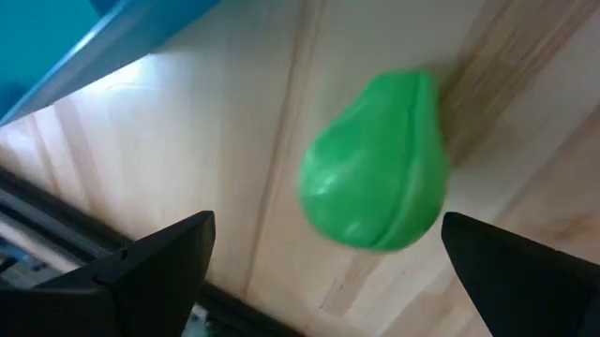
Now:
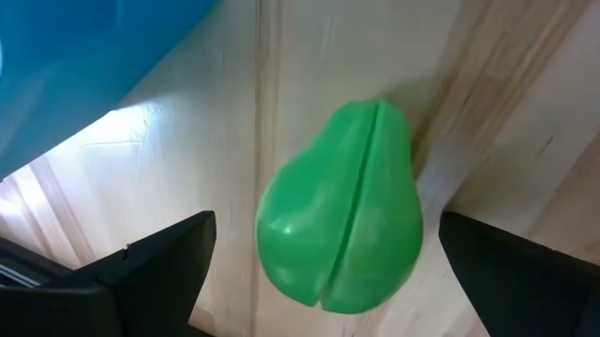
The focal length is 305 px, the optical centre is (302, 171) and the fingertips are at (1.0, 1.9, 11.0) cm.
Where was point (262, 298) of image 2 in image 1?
[264, 244]
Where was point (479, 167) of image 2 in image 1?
[483, 136]
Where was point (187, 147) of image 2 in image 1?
[214, 98]
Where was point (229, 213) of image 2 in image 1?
[244, 167]
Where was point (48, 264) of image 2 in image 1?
[54, 201]
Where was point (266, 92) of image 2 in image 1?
[302, 55]
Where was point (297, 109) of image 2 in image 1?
[328, 74]
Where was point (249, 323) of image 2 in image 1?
[247, 271]
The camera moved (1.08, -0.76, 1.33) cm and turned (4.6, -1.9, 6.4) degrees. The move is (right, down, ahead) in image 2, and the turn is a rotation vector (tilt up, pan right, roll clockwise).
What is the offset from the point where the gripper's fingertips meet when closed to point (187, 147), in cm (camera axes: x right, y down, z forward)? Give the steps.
In image 1: (214, 98)
Lens distortion: small
Without the rotation = (214, 98) rotated by (-4.6, 1.9, -6.4) degrees = (220, 133)
Disparity in x = 220 − 187 = 33 px
Pixels from centre = 220 − 302 = -82 px
Depth = (focal length × move right − pixels from centre × move ahead) / disparity = (305 × 1.08 − (-82) × 1.33) / 33 = (329.4 − (-109.06)) / 33 = 438.46 / 33 = 13.3 cm
Right of the camera = (x − centre x) × depth / focal length = (187 − 302) × 13.3 / 305 = -5.0 cm
Down from the camera = (y − centre y) × depth / focal length = (147 − 171) × 13.3 / 305 = -1.0 cm
From the fingertips = (right, down, depth) − fingertips = (-5.0, -1.0, 13.3) − (1.0, 1.9, 11.0) = (-6.0, -2.9, 2.3) cm
Between the fingers? no
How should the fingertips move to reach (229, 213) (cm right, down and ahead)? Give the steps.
In image 1: (244, 167)
Lens distortion: small
Without the rotation = (244, 167) rotated by (-4.6, 1.9, -6.4) degrees = (256, 197)
Disparity in x = 256 − 229 = 27 px
Pixels from centre = 256 − 302 = -46 px
Depth = (focal length × move right − pixels from centre × move ahead) / disparity = (305 × 1.08 − (-46) × 1.33) / 27 = (329.4 − (-61.18)) / 27 = 390.58 / 27 = 14.5 cm
Right of the camera = (x − centre x) × depth / focal length = (229 − 302) × 14.5 / 305 = -3.5 cm
Down from the camera = (y − centre y) × depth / focal length = (213 − 171) × 14.5 / 305 = 2.0 cm
From the fingertips = (right, down, depth) − fingertips = (-3.5, 2.0, 14.5) − (1.0, 1.9, 11.0) = (-4.5, 0.1, 3.5) cm
Between the fingers? no
